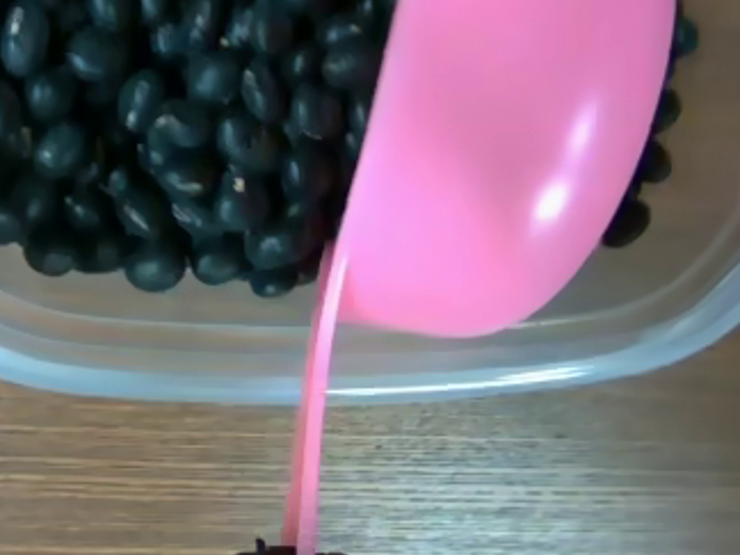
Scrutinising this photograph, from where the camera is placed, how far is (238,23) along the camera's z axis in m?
0.118

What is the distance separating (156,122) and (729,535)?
0.237 meters

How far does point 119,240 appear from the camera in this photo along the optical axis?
0.121 meters

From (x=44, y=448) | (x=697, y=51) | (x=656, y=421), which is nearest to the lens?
(x=44, y=448)

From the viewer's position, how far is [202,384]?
0.107 metres

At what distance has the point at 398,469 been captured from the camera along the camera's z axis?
0.208m

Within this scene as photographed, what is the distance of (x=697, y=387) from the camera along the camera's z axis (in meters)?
0.235

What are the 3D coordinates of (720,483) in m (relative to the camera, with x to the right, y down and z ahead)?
(0.113, 0.067, 0.249)

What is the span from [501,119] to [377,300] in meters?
0.030

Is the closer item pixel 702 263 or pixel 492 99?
pixel 492 99

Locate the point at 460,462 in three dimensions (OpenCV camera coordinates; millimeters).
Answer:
(25, 53, 215)

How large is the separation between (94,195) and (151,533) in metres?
0.109

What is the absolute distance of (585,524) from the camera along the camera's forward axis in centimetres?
23.5

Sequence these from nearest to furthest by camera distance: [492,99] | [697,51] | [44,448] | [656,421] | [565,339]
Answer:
[492,99], [565,339], [44,448], [697,51], [656,421]

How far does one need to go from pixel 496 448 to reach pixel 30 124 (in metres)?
0.157

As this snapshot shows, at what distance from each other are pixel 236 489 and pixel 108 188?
0.104m

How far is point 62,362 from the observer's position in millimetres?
100

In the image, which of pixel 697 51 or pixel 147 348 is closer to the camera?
pixel 147 348

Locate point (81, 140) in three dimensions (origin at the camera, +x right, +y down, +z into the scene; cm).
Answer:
(-4.5, -2.2, 11.3)

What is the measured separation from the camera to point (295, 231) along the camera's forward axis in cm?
12.3

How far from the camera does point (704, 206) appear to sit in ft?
0.718

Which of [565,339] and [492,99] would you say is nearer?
[492,99]

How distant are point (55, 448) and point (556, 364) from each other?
123 mm
